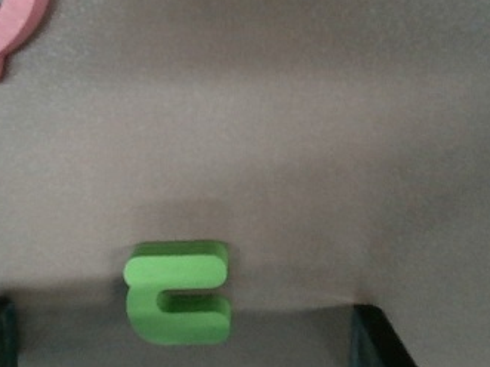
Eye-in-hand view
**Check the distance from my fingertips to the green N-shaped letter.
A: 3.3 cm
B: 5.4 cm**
A

